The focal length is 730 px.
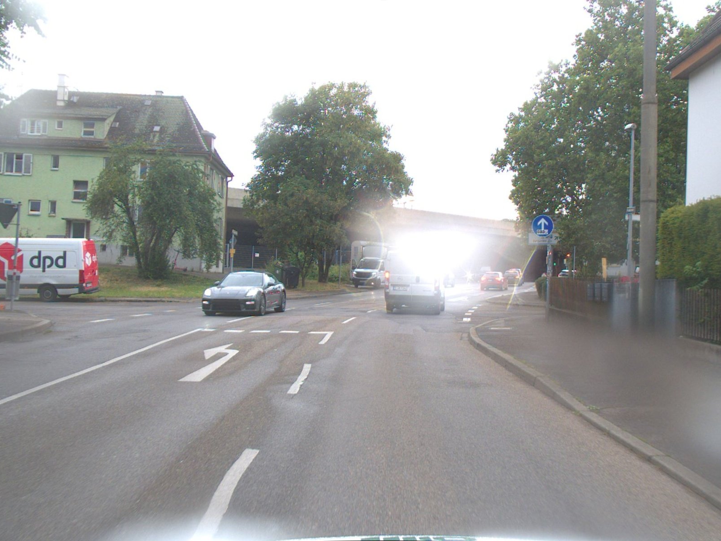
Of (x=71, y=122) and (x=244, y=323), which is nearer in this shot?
(x=244, y=323)

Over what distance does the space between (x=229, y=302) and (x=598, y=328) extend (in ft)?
40.3

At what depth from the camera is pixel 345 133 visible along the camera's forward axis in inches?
2020

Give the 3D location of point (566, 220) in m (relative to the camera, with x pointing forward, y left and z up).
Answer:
(37.99, -10.82, 2.51)

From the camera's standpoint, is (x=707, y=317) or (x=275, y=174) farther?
(x=275, y=174)

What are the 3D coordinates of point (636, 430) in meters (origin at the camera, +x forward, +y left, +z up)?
(7.12, -2.73, -1.50)

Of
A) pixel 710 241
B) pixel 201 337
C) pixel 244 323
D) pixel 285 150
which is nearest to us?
pixel 710 241

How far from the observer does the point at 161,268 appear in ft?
137

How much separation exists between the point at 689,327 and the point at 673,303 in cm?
73

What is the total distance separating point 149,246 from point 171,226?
1.58 metres

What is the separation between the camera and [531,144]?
4000 centimetres

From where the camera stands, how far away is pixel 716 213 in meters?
10.9

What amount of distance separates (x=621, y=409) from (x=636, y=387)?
1.25m

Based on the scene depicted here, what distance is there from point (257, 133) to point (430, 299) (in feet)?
102

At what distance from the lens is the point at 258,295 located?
2427 centimetres

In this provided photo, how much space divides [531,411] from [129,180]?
3621 cm

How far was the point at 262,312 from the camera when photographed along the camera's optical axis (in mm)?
24467

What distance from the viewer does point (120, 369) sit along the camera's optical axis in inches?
462

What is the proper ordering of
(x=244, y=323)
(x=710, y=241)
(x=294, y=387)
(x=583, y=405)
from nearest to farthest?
1. (x=583, y=405)
2. (x=294, y=387)
3. (x=710, y=241)
4. (x=244, y=323)

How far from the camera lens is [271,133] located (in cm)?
5360

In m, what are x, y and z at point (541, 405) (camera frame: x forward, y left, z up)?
(8.68, -2.17, -1.55)

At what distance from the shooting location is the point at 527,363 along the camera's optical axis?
1152 cm

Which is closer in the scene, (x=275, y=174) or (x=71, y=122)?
(x=71, y=122)
